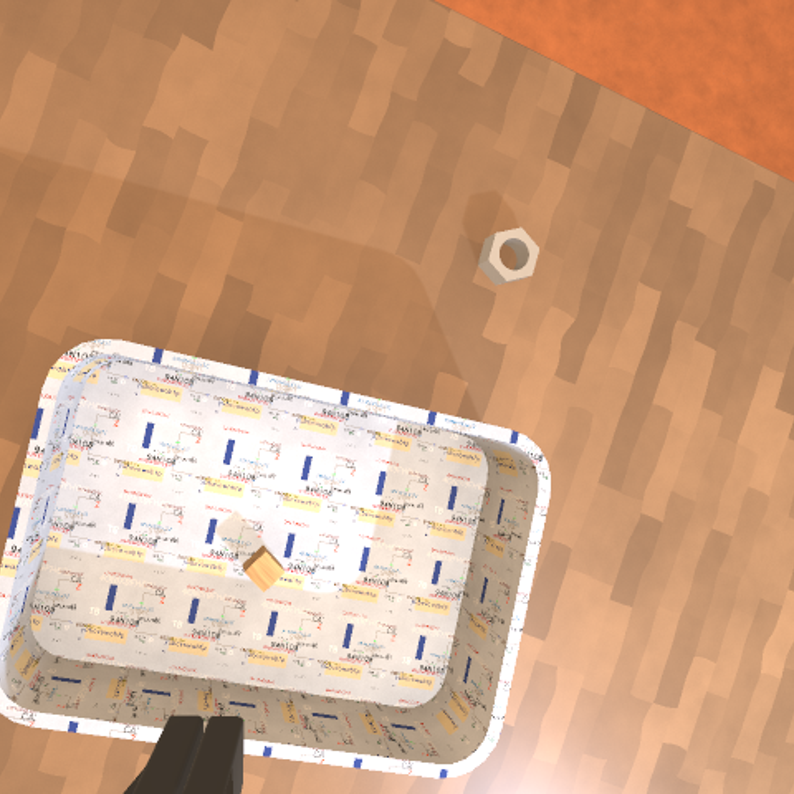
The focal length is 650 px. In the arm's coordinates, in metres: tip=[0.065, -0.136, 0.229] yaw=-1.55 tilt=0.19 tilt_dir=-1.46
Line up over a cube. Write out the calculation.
Cube: at (263, 568)
Spot straight below the gripper: (202, 528)
Gap right in the picture ≈ 0.037 m
Gap up in the picture ≈ -0.022 m
Picture right, in the arm's axes = (cos(yaw), sin(yaw)) = (cos(-1.55), sin(-1.55)) = (0.021, -1.000)
Picture up, in the arm's axes = (-sin(yaw), cos(yaw)) = (1.000, 0.021)
Move = gap right · picture right + gap up · picture up = 0.037 · (0.021, -1.000) + (-0.022) · (1.000, 0.021) = (-0.021, -0.037) m
Goal = tip + move = (0.065, -0.136) + (-0.021, -0.037) = (0.044, -0.173) m
Distance to move = √((-0.021)² + (-0.037)²) = 0.043 m
Lined up before moving (within 0.02 m)? 0.043 ≥ 0.02, so no
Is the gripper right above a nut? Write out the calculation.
Nut: at (521, 250)
Spot straight below the gripper: (202, 528)
Gap right in the picture ≈ 0.208 m
Gap up in the picture ≈ 0.183 m
Picture right, in the arm's axes = (cos(yaw), sin(yaw)) = (cos(-1.55), sin(-1.55)) = (0.021, -1.000)
Picture up, in the arm's axes = (-sin(yaw), cos(yaw)) = (1.000, 0.021)
Move = gap right · picture right + gap up · picture up = 0.208 · (0.021, -1.000) + 0.183 · (1.000, 0.021) = (0.187, -0.204) m
Goal = tip + move = (0.065, -0.136) + (0.187, -0.204) = (0.252, -0.340) m
Distance to move = √(0.187² + (-0.204)²) = 0.277 m
Lined up (within 0.02 m)? 0.277 ≥ 0.02, so no
